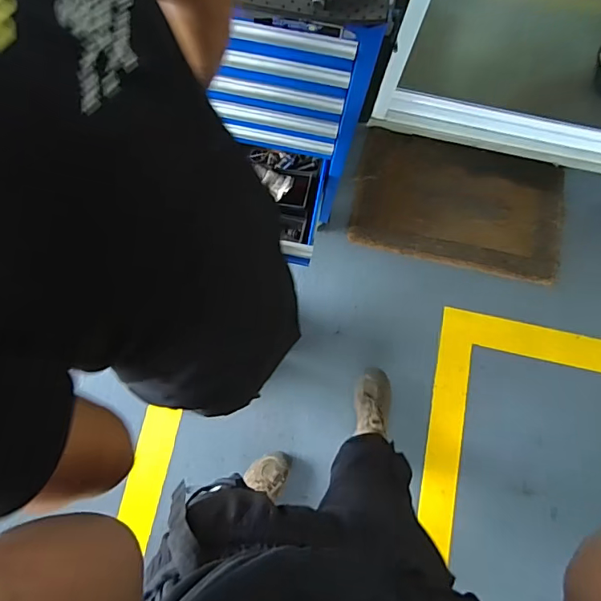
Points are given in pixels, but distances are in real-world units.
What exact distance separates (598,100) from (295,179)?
1391mm

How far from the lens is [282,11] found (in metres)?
0.633

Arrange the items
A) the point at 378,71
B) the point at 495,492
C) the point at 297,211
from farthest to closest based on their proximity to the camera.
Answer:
1. the point at 495,492
2. the point at 378,71
3. the point at 297,211

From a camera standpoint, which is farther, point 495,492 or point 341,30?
point 495,492

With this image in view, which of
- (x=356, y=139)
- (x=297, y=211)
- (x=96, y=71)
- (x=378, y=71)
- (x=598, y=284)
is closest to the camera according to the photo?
(x=96, y=71)

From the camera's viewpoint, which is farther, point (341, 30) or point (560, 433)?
point (560, 433)

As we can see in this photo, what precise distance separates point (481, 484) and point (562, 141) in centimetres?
122.2

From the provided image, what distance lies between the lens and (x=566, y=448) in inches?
56.16

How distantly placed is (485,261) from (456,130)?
471 millimetres

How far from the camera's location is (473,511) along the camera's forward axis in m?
1.550

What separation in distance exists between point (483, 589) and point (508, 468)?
1.176 ft

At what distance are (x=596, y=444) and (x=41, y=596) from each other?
1560 millimetres

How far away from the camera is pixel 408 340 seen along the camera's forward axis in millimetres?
1600

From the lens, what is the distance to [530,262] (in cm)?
155.0

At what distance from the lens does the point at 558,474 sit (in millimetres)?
1433

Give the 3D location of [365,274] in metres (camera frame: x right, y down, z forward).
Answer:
(0.223, -0.095, 1.611)

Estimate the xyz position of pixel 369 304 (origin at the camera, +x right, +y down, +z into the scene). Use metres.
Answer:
(0.237, 0.010, 1.622)

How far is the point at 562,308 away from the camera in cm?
199.0

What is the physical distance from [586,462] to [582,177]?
40.12 inches

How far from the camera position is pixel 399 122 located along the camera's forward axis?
5.275 feet

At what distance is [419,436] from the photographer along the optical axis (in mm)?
1548

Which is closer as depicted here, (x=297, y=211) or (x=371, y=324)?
(x=297, y=211)

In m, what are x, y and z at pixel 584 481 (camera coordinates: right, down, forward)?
(0.803, 0.508, 1.378)
